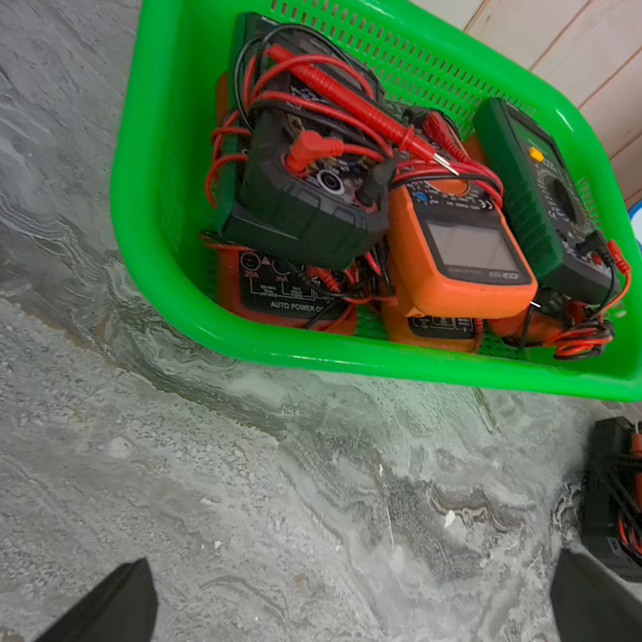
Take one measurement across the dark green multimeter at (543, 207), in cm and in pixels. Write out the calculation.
Actual span ≈ 15.5 cm
Edge pixels: (491, 98), (589, 303)
Span in pixels = √((589 − 491)² + (303 − 98)²) = 227 px
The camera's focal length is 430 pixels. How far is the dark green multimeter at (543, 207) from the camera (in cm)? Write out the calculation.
Depth = focal length × actual span / span in pixels = 430 × 15.5 / 227 = 29.4 cm
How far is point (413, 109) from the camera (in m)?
0.285
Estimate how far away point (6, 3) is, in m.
0.273
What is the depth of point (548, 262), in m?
0.266
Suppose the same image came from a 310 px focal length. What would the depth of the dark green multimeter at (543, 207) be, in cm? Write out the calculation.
Depth = focal length × actual span / span in pixels = 310 × 15.5 / 227 = 21.2 cm
